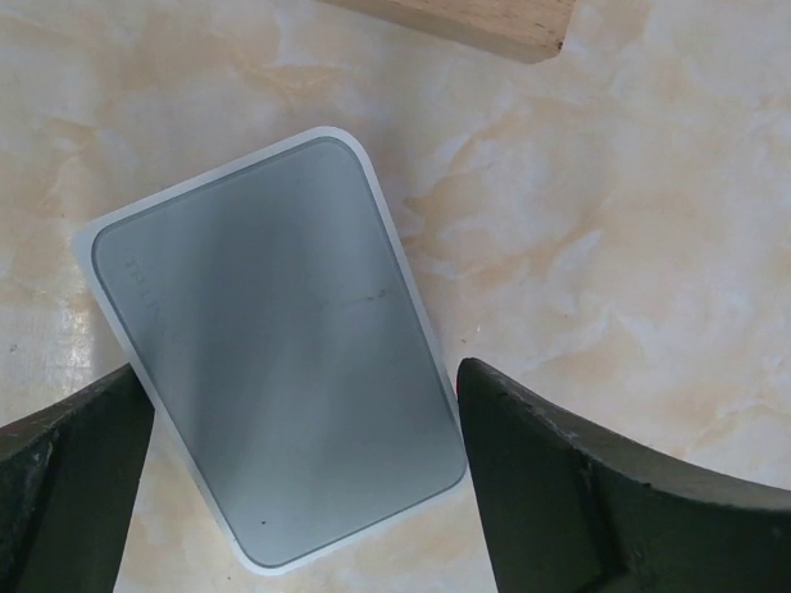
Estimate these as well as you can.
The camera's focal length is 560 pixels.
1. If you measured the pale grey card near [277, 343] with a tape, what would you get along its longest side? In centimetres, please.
9.8
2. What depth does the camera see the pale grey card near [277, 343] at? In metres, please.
0.133
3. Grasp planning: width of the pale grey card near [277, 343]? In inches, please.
2.7
